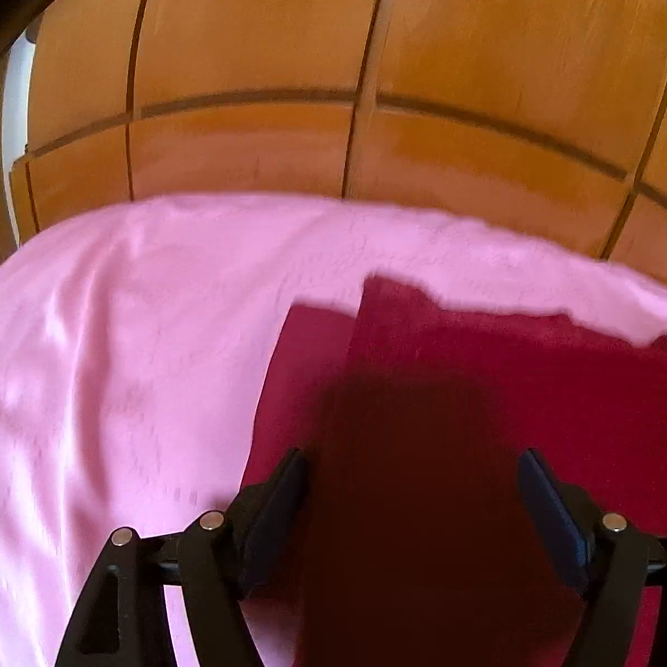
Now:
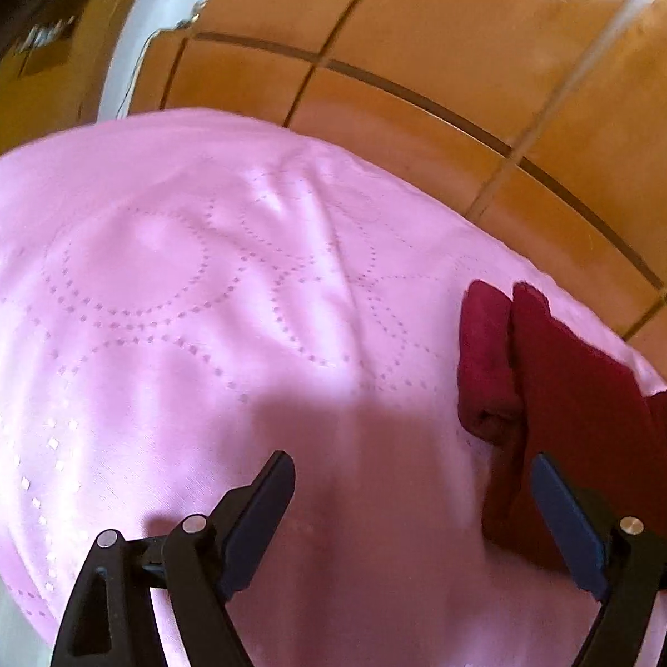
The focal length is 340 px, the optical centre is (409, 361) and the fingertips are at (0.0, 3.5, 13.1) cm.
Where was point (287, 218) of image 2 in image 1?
[66, 349]
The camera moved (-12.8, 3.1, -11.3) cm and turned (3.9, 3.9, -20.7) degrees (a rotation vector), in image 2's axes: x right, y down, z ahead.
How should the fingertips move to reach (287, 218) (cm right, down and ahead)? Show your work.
Same point in image 1: (66, 349)
Lens distortion: too large to triangulate
Depth by eye ≈ 23.8 cm
Right of the camera ≈ -9.6 cm
Down from the camera ≈ -11.3 cm
Offset = (right, down, depth) − fingertips = (-9.6, -11.3, 23.8) − (0.0, 3.5, 13.1) = (-9.6, -14.8, 10.7) cm
Is that point where the fingertips would close? no
